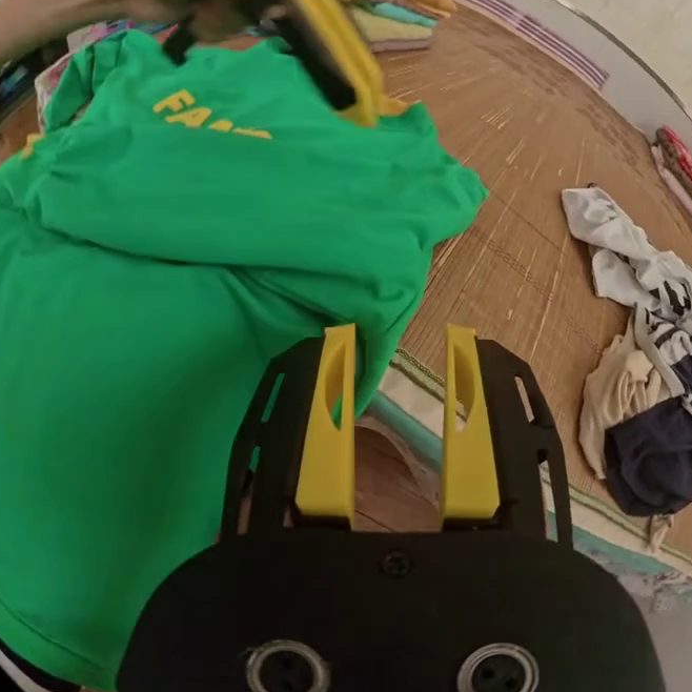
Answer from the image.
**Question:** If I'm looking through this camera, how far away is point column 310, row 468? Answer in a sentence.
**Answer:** The camera sees point column 310, row 468 at a depth of 7.0 cm.

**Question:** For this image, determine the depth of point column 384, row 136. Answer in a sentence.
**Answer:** Seen from the camera, point column 384, row 136 lies at a depth of 27.3 cm.

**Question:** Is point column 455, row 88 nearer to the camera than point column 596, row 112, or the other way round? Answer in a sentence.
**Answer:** Between point column 596, row 112 and point column 455, row 88, the one closer to the camera is point column 455, row 88.

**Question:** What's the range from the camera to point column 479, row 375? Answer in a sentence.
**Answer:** The depth at point column 479, row 375 is 8.5 cm.

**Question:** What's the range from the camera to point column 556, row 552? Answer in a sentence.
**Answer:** The depth at point column 556, row 552 is 4.0 cm.

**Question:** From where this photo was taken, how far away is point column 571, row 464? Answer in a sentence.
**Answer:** The z-distance from the camera to point column 571, row 464 is 23.1 cm.

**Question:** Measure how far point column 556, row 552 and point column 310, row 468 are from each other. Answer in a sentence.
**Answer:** Point column 556, row 552 and point column 310, row 468 are 5.8 cm apart.

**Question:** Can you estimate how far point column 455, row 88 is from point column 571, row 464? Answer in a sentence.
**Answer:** A string stretched from point column 571, row 464 to point column 455, row 88 would measure 62.3 cm.

